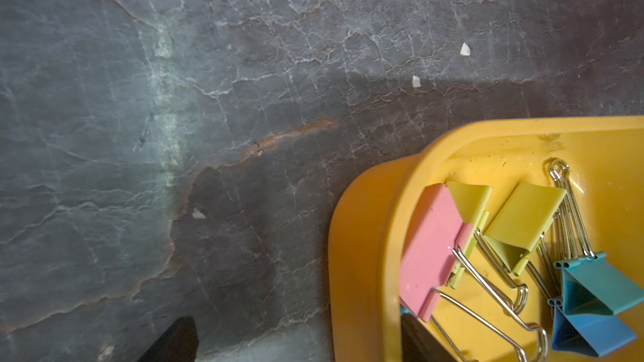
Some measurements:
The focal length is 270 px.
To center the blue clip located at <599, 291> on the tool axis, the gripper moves 19.3 centimetres to the right and 5.1 centimetres down.
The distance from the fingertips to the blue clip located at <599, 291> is 20.8 centimetres.
